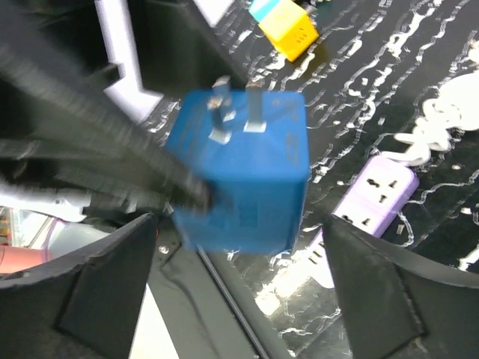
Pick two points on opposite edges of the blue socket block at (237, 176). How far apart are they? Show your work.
Physical size: about 7.7 cm
Edge pixels: (237, 90), (237, 249)
Size in pixels = 249 - 90 = 159 px
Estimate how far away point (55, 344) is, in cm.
6.9
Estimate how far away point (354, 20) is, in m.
0.45
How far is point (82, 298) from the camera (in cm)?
8.0
